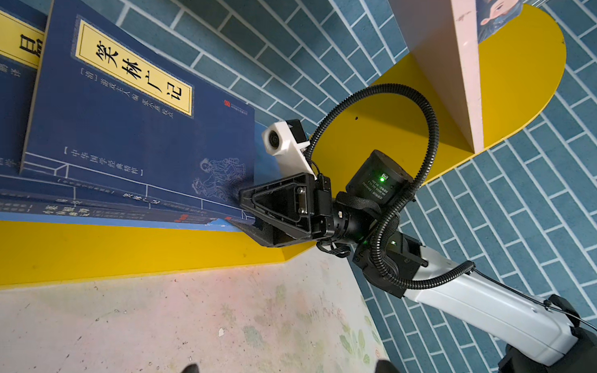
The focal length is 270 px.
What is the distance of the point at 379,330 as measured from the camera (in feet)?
2.74

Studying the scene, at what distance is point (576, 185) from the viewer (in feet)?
2.11

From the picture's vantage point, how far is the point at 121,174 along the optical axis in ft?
0.62

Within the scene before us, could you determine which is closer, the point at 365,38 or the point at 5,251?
the point at 5,251

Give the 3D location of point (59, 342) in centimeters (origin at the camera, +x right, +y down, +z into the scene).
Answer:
(-23.9, 14.5, 24.8)

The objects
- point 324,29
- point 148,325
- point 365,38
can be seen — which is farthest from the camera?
point 365,38

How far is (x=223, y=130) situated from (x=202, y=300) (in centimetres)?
25.2

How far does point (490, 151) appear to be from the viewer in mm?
741

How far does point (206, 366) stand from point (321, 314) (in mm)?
311

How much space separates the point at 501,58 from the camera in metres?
0.42

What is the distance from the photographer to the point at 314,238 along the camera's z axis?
272 millimetres

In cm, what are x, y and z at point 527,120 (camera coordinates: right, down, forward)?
(30.5, -8.0, 39.1)

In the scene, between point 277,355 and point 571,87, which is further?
point 571,87

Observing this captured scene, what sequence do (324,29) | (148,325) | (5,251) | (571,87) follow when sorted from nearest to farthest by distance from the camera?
(5,251) < (148,325) < (324,29) < (571,87)

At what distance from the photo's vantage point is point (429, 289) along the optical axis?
0.32 m

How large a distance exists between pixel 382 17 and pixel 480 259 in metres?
0.60

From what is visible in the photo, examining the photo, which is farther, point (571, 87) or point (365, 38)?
point (571, 87)

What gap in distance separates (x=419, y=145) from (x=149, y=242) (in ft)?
1.43

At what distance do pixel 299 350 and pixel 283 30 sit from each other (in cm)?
56.0

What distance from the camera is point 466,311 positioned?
31.7cm

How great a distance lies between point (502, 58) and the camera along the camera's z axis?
41.7 cm

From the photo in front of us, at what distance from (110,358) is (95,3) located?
1.397 ft

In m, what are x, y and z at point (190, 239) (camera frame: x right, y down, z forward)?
(-0.171, 0.080, 0.417)
